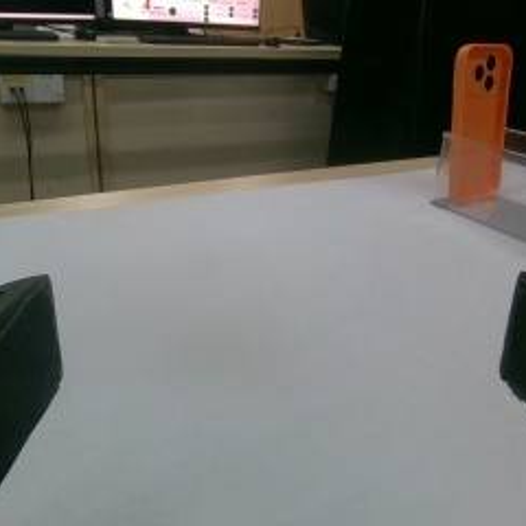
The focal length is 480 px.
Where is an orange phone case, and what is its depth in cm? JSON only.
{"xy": [483, 60], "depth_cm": 47.0}
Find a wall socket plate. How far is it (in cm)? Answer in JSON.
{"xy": [42, 86], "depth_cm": 133.2}
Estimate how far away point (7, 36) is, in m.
1.43
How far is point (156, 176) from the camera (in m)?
1.67
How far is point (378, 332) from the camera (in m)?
0.29
